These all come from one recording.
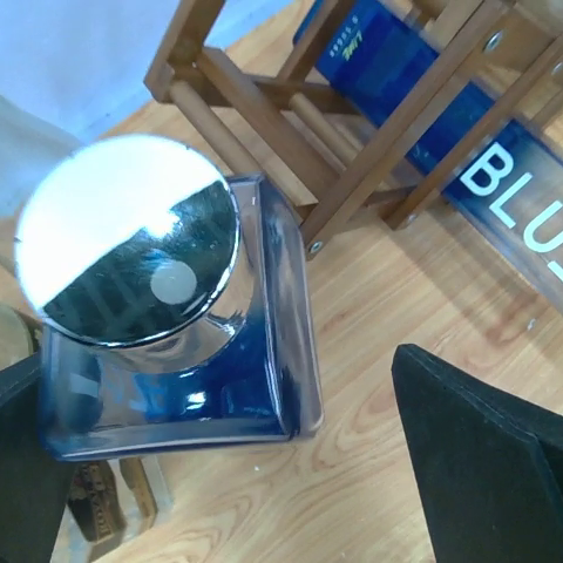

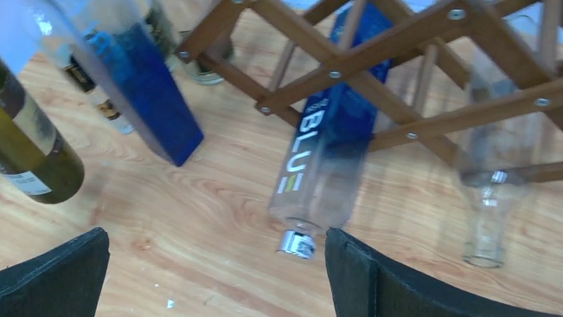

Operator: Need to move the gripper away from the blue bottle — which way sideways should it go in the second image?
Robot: right
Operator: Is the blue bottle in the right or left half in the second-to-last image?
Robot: left
